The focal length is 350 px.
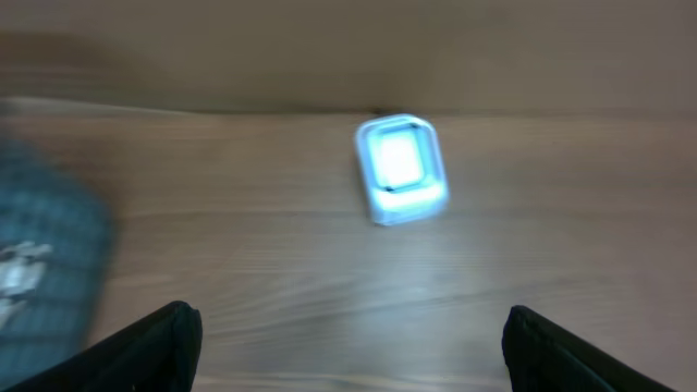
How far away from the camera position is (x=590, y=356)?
0.07 m

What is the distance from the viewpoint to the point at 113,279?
0.47 meters

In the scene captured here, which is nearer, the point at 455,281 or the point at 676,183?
the point at 455,281

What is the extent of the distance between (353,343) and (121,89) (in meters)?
0.50

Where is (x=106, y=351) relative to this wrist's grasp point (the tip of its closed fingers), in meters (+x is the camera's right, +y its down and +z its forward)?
(-0.045, -0.005, -0.029)

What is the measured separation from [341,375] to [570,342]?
41.1 cm

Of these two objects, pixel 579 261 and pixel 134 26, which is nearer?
pixel 134 26

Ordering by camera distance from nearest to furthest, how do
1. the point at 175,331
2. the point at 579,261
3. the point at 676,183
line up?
the point at 175,331, the point at 579,261, the point at 676,183

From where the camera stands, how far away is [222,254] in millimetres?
485

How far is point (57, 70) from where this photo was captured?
49.2 cm

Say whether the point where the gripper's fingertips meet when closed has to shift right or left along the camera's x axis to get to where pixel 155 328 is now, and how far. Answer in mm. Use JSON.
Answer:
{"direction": "left", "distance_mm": 42}

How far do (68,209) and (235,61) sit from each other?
26.8cm

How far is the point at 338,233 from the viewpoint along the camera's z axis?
1.621 ft

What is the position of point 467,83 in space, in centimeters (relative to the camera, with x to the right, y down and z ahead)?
(16.6, -16.0, 49.9)

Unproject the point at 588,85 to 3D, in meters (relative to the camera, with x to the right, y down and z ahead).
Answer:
(0.340, -0.158, 0.499)

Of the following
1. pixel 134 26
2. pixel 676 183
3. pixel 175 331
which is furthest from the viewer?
pixel 676 183

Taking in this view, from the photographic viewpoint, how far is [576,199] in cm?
50.8

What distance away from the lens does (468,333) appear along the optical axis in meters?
0.45

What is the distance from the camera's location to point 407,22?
1.320ft

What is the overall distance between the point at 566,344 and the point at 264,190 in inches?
18.91

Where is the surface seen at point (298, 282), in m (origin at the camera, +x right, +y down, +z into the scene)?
(-0.068, 0.114, 0.472)

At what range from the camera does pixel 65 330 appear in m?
0.40

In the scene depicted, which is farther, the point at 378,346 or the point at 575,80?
the point at 575,80

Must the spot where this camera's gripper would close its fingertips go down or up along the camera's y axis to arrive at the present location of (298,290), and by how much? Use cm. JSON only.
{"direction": "down", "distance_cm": 9.0}

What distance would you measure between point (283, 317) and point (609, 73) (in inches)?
21.40

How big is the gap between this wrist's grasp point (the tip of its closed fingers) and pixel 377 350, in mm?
382

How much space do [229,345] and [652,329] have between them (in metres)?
0.54
